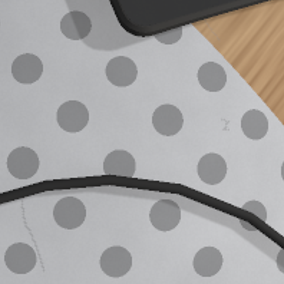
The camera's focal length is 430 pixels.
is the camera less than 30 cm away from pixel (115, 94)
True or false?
true

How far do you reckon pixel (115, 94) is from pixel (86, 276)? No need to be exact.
It comes to 7 cm.

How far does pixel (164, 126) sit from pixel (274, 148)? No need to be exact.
Best guess: 4 cm.

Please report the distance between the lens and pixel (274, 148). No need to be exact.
Somewhere near 16 cm.

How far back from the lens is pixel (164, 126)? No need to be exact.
The depth is 16 cm.

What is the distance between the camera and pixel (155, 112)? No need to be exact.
About 16 cm.

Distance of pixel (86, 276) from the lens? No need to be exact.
Pixel (86, 276) sits about 15 cm away.

